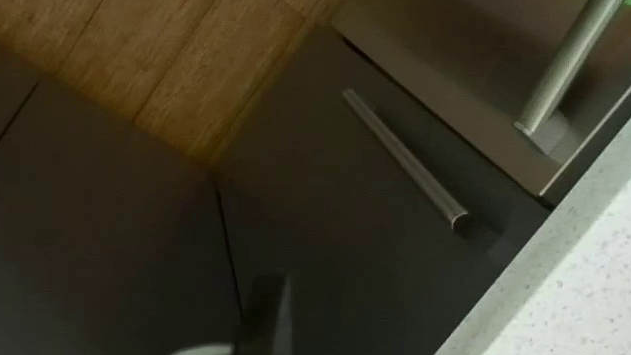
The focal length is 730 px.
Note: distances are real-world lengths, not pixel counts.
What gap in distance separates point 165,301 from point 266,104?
52.5 centimetres

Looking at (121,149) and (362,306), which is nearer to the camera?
(362,306)

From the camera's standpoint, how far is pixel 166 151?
110.5 cm

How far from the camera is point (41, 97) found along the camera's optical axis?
0.96m

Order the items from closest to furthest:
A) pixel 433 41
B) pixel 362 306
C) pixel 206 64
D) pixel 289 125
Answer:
pixel 362 306 < pixel 433 41 < pixel 289 125 < pixel 206 64

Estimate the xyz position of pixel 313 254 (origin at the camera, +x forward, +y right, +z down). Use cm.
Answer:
(66.1, -0.2, 7.0)

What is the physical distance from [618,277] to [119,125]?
0.82m

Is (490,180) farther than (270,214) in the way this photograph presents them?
No

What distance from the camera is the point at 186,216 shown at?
0.92m

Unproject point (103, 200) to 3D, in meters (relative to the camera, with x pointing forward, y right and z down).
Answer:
(0.800, -0.227, 0.026)

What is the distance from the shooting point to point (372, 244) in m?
0.57

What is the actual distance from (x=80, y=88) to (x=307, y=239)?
64.0cm

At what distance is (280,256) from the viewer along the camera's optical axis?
0.73 m

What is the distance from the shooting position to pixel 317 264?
641 millimetres

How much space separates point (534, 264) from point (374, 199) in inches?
9.13

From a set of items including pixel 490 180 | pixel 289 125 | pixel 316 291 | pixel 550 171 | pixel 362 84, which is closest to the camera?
pixel 550 171

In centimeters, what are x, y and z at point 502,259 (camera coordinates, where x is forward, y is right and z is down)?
(42.4, 11.0, 4.8)

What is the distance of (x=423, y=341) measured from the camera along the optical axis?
44.2 centimetres

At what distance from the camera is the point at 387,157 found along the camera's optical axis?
0.64 m

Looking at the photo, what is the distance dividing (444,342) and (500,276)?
0.05 m

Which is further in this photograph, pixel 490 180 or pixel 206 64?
pixel 206 64

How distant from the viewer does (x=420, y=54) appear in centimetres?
72.1

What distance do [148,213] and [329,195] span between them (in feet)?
0.81
